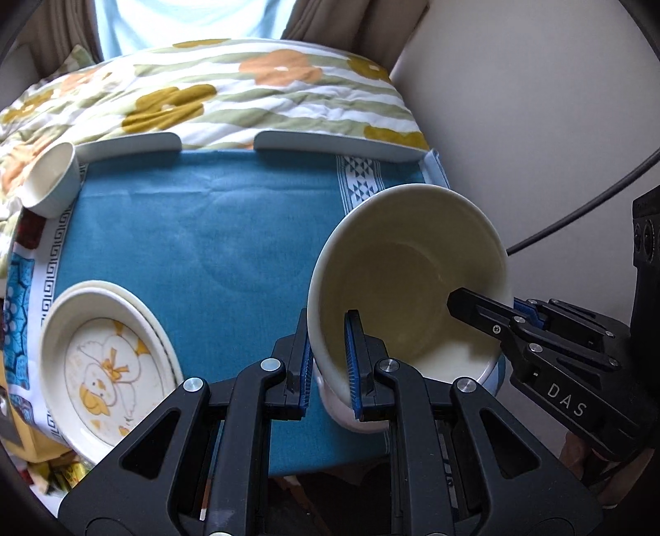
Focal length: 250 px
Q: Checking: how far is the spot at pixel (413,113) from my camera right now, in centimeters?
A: 106.1
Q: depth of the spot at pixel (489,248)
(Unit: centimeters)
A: 13.9
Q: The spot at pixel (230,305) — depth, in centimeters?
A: 26.8
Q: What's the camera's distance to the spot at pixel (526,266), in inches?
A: 21.2
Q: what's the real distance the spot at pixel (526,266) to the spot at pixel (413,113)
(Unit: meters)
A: 0.902
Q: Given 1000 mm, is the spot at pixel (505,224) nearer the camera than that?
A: Yes
